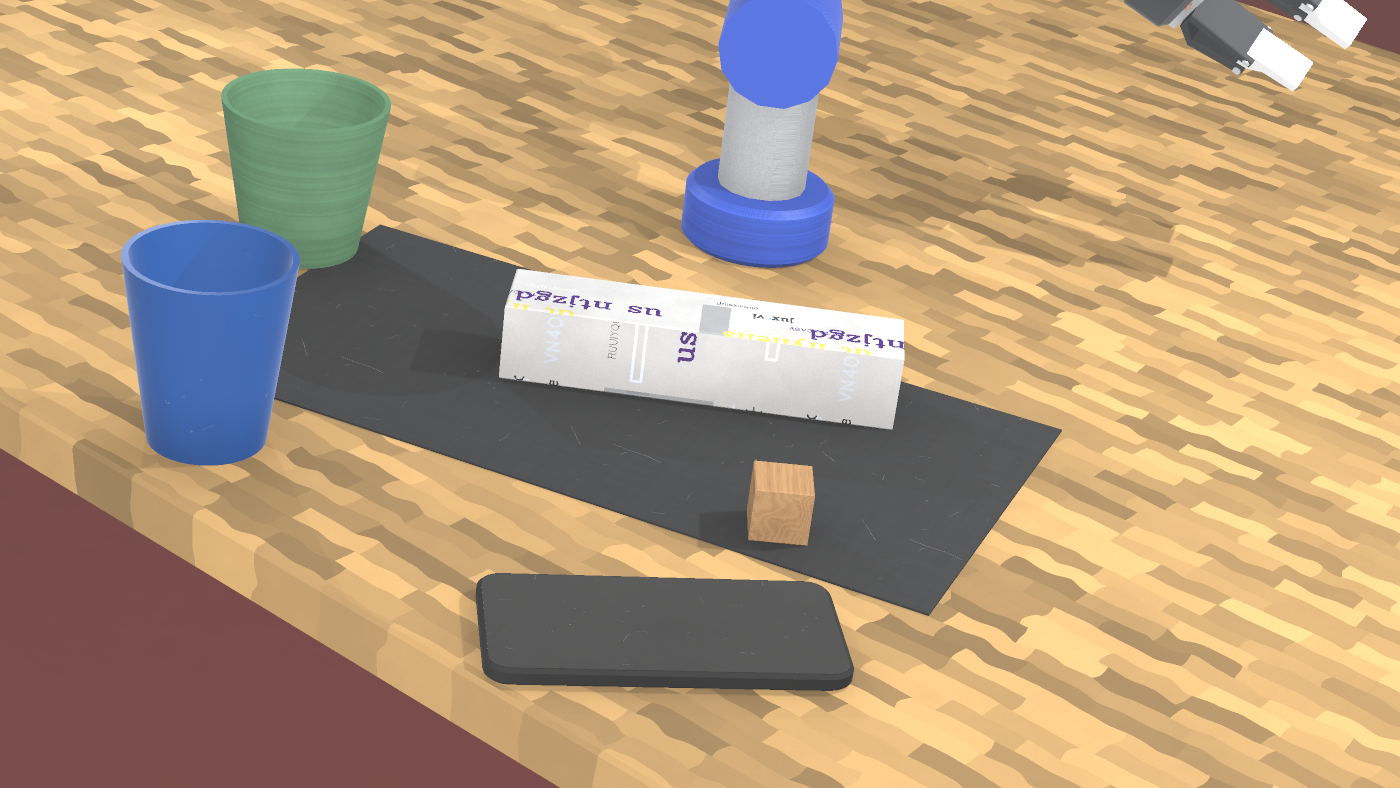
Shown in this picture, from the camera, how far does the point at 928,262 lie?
1.431m

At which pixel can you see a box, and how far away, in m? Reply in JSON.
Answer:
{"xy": [702, 349], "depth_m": 1.227}

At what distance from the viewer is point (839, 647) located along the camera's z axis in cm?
104.8

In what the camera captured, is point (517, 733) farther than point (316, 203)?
No

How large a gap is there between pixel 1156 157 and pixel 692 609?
680mm

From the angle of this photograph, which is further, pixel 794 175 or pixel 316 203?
pixel 794 175

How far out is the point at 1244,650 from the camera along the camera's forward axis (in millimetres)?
1099

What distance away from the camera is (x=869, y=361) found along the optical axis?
122.4 centimetres

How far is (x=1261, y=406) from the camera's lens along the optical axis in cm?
131.5

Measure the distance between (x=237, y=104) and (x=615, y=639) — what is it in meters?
0.443

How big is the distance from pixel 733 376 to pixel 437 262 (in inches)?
8.23

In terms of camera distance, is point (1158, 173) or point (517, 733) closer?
point (517, 733)

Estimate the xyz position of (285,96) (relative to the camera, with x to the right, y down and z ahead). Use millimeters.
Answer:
(-225, -161, 1352)

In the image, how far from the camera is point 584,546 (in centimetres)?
111.2

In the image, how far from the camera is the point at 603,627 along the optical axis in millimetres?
1041

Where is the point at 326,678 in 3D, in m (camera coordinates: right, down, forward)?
(-0.382, 0.291, 2.550)

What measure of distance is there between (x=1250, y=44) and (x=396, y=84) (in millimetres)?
536

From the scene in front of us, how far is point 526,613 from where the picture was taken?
1.044 metres
